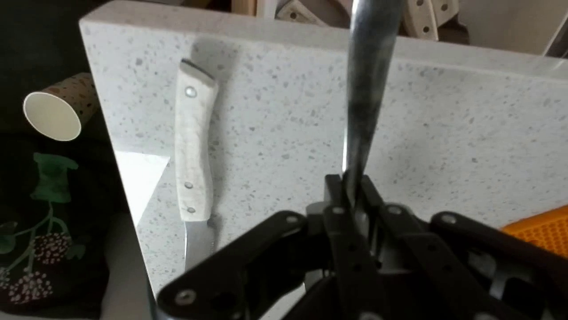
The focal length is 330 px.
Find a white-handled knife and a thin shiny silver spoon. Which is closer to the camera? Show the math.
White-handled knife: pixel (192, 147), depth: about 18.7 cm
Thin shiny silver spoon: pixel (372, 62), depth: about 12.3 cm
Compare the depths: 12.3 < 18.7
Answer: thin shiny silver spoon
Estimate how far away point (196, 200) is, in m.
0.22
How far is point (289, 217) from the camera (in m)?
0.12
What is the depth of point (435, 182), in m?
0.22
